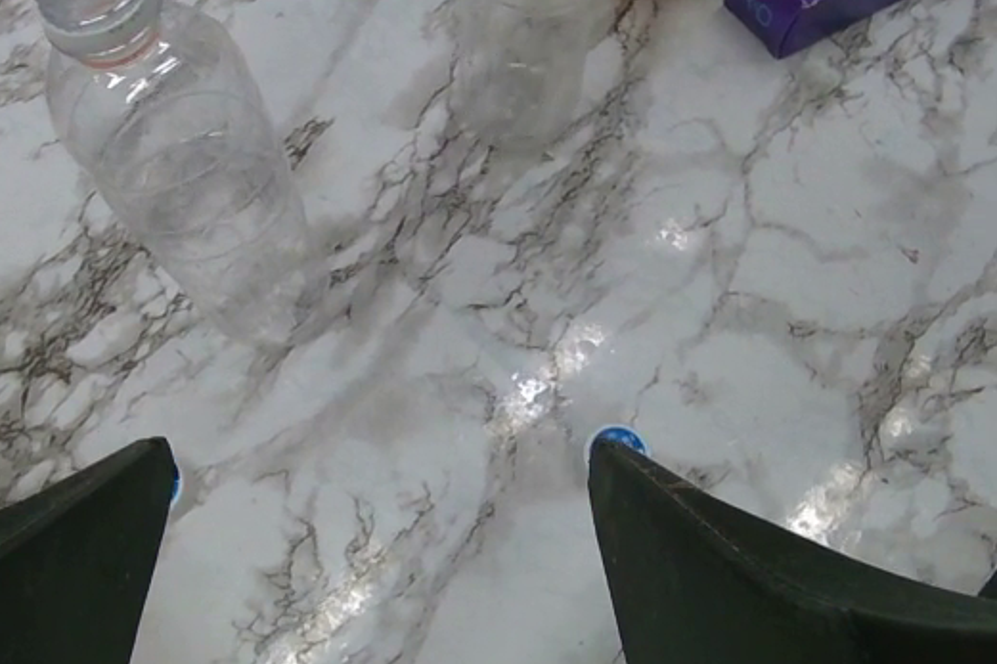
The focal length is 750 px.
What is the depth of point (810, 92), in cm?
39.2
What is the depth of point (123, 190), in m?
0.231
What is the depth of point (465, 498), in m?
0.340
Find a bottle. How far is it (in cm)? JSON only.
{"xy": [155, 104], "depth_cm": 21.5}
